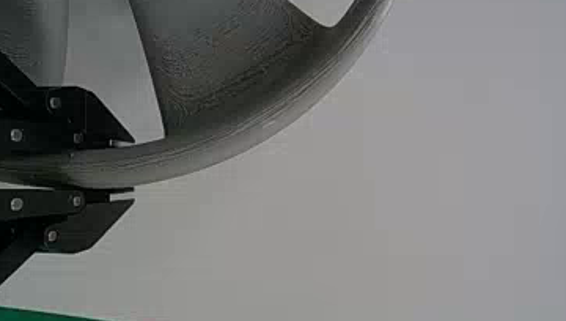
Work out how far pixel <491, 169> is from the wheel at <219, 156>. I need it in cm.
~25.5 cm
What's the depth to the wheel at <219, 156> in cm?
~12.3 cm
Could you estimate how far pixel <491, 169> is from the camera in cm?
~28.6 cm
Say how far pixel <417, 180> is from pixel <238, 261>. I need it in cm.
~16.5 cm
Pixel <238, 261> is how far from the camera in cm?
~28.4 cm
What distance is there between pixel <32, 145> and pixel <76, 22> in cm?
~21.5 cm
